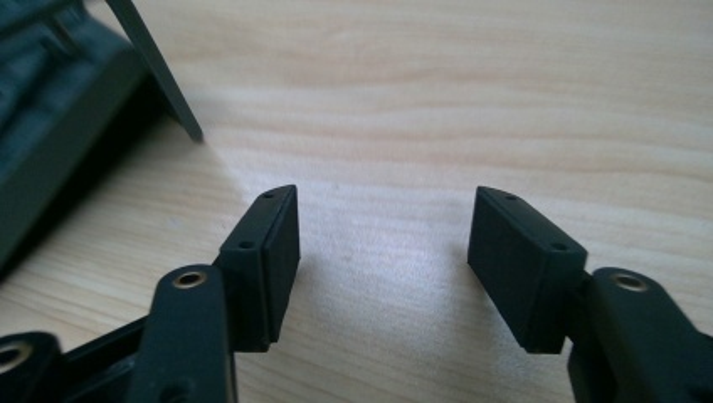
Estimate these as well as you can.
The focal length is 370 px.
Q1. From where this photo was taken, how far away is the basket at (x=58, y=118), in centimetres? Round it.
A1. Around 10 centimetres

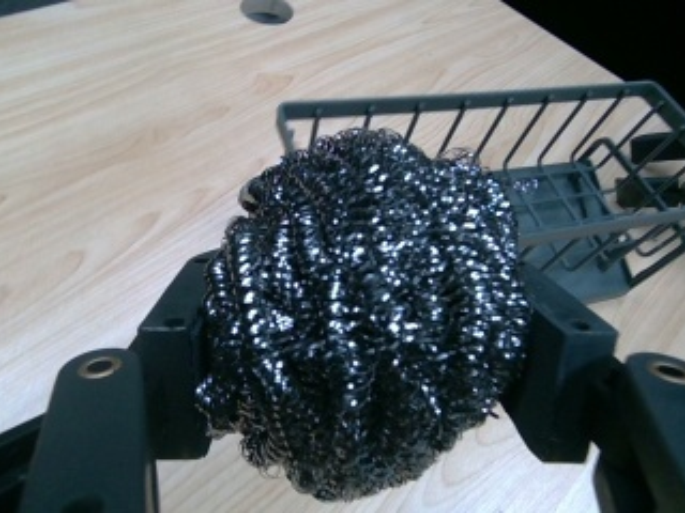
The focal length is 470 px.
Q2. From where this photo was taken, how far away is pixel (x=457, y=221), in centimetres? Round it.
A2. Around 8 centimetres

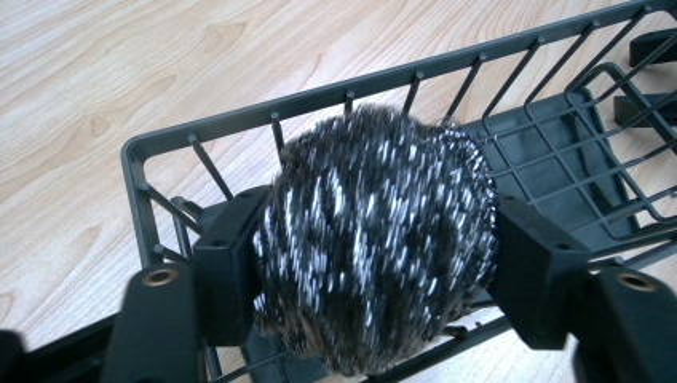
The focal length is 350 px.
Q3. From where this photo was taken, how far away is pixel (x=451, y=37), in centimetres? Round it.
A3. Around 27 centimetres

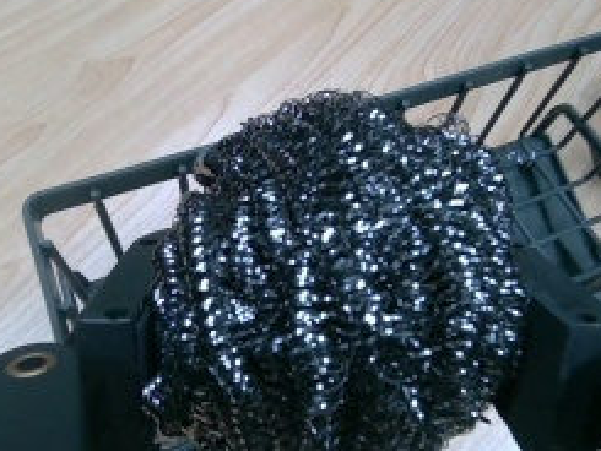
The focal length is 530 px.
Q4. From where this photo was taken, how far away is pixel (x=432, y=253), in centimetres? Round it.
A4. Around 7 centimetres

